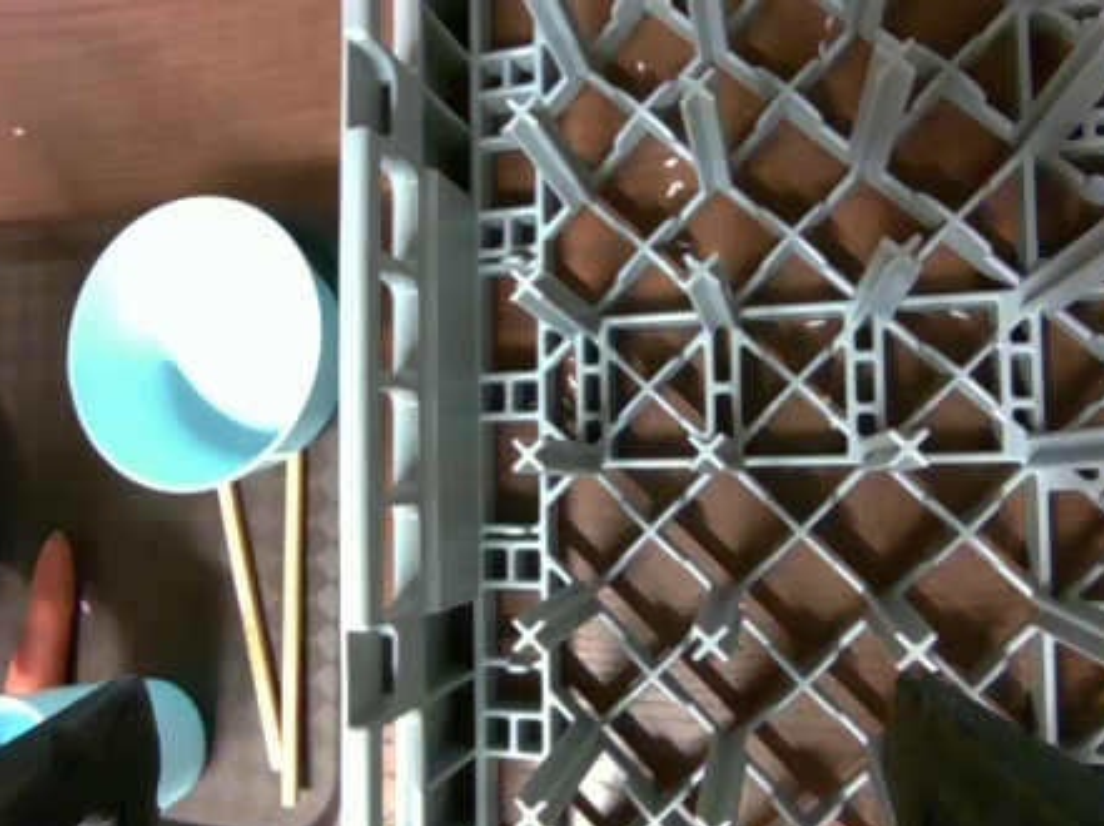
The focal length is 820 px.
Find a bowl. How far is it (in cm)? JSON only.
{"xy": [201, 354], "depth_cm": 37.2}
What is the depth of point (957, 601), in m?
0.28
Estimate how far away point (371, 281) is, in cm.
25.8
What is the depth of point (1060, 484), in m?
0.27
